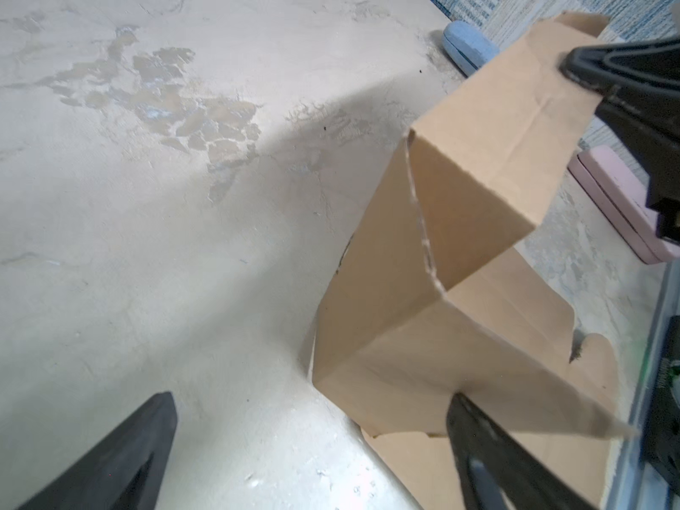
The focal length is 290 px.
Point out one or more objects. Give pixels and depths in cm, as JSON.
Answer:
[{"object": "pink case", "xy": [620, 199], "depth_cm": 42.0}]

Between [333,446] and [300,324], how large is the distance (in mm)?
75

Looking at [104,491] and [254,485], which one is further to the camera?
[254,485]

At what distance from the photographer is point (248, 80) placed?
0.935 ft

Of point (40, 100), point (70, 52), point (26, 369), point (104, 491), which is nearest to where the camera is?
point (104, 491)

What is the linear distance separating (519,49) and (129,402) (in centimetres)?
27.6

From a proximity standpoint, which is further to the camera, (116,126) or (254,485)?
(116,126)

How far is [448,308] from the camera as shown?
0.067 m

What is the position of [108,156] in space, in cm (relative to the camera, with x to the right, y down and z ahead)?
(-17.9, -7.1, 20.0)

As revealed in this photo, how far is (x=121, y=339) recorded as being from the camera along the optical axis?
0.535 feet

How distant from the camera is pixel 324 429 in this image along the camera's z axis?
7.50 inches

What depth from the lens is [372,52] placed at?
39.1cm

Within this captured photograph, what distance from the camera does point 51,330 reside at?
15.0cm

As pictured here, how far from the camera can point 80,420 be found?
143 mm

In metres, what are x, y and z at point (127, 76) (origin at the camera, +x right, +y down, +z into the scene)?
(-0.191, -0.150, 0.232)

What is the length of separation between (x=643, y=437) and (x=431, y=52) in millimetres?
492

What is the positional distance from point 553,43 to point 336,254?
178 mm

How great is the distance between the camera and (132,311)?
0.559ft
